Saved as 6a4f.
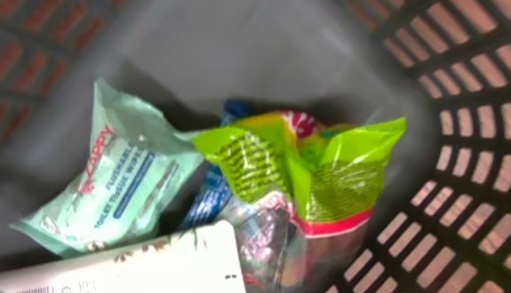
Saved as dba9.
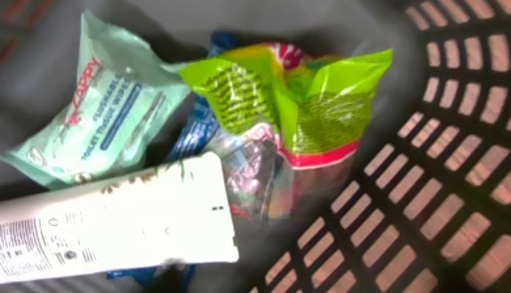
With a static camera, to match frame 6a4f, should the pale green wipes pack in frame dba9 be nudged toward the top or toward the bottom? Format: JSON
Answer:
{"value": "toward the bottom"}
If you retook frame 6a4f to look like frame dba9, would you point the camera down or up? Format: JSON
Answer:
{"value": "down"}
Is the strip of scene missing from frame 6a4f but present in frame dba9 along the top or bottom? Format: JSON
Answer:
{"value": "bottom"}
